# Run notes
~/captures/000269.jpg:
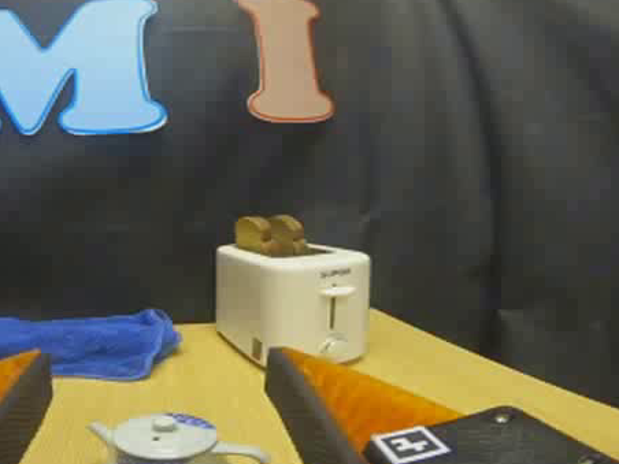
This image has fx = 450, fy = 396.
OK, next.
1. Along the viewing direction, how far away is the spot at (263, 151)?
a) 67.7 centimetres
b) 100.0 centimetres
a
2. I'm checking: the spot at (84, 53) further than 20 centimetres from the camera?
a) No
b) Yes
b
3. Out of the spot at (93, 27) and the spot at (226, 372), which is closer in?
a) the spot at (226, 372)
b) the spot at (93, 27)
a
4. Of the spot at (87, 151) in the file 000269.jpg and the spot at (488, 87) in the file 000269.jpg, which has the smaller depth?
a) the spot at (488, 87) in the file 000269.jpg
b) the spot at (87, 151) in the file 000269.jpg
b
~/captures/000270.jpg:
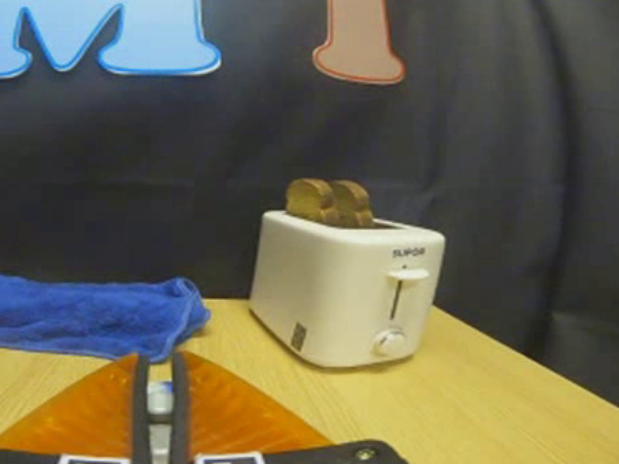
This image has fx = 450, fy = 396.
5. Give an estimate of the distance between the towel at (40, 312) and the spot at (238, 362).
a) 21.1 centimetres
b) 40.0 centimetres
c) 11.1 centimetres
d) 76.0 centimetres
a
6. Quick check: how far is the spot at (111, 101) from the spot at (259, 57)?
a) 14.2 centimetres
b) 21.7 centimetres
b
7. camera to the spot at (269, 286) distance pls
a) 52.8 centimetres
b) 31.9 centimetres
a
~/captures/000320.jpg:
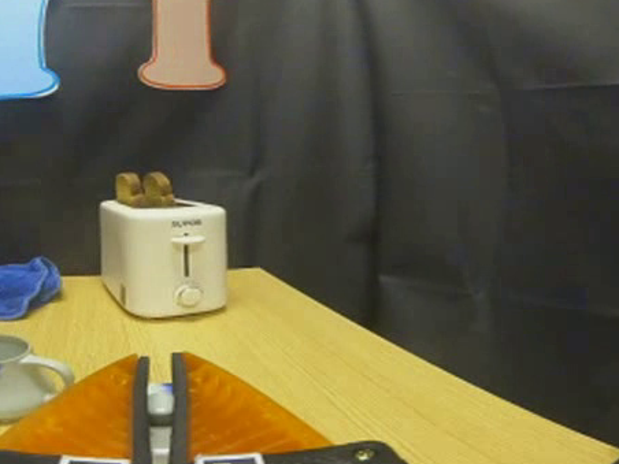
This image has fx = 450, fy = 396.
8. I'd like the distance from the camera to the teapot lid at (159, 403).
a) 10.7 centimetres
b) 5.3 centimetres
a
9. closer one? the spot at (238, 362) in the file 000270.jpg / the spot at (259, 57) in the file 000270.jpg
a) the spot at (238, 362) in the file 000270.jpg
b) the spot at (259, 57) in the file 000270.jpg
a
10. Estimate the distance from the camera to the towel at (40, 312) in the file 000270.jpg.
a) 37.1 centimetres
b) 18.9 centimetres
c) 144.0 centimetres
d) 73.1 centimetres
a
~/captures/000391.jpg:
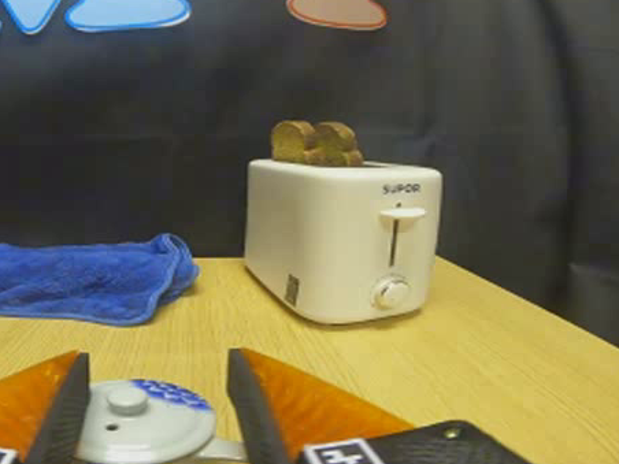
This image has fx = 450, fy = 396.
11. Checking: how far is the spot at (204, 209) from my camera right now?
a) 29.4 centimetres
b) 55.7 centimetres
b
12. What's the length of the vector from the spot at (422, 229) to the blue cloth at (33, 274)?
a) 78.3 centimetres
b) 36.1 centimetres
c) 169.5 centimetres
b
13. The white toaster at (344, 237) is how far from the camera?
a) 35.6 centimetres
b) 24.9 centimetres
a
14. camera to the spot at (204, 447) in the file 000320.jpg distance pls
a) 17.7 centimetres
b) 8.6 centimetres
b
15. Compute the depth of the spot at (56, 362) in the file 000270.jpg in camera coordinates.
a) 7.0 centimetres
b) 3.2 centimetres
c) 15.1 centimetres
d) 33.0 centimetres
d
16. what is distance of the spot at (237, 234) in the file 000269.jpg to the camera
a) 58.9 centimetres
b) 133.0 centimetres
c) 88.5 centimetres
a
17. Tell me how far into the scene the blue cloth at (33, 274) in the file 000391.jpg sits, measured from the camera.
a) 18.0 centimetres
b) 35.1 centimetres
b
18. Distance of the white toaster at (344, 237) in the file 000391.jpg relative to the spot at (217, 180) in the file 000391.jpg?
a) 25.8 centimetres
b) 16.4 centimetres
a
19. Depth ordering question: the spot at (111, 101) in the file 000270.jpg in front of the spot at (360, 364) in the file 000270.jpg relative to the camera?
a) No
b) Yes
a
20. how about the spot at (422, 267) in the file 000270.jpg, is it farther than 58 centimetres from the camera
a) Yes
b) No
b
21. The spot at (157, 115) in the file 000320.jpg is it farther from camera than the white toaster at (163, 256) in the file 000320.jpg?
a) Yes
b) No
a
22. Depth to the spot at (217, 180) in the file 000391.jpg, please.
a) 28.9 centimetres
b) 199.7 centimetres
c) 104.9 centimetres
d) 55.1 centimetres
d
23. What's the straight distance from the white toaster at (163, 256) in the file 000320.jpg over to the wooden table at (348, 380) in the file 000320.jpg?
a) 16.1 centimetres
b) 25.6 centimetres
b
